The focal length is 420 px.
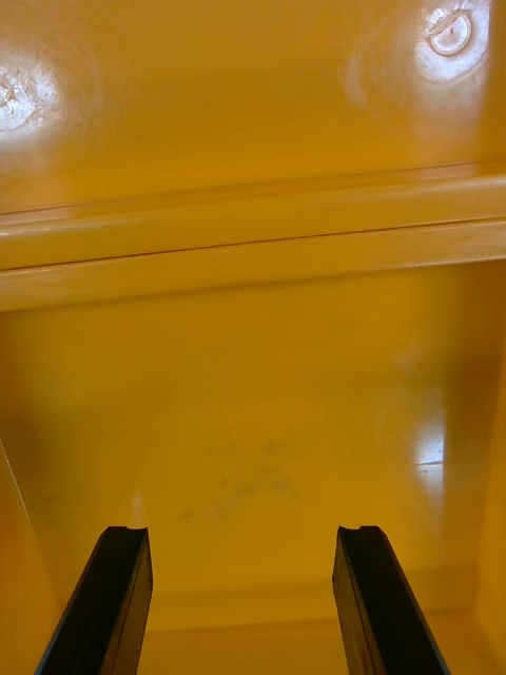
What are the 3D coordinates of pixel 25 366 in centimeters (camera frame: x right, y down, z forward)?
(-12.4, 1.7, 23.6)

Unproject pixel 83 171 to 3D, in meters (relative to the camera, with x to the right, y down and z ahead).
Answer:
(-0.079, -0.081, 0.203)

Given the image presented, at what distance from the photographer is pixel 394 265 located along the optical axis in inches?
6.11

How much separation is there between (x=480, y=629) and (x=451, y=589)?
0.033m

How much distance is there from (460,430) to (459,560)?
0.352 ft

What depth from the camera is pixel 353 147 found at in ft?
0.659

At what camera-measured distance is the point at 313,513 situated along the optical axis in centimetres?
27.3

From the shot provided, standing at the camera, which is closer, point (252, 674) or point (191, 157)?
point (191, 157)

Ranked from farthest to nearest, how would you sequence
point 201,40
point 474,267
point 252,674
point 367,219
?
point 252,674
point 474,267
point 201,40
point 367,219

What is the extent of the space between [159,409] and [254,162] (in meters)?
0.146

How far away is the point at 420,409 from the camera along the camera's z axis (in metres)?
0.250

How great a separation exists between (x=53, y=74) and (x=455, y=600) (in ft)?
1.359

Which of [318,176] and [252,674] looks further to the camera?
[252,674]

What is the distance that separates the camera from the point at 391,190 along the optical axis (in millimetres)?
149

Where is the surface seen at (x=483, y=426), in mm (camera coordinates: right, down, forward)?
(148, 55, 255)

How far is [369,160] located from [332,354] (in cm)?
10.3

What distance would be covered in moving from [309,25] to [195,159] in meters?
0.077

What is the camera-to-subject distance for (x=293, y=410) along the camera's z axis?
248mm

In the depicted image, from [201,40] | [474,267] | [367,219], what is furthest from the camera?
[474,267]

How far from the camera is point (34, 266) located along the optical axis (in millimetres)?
154

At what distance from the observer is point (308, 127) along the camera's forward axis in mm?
197

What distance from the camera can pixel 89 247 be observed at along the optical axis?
0.499ft
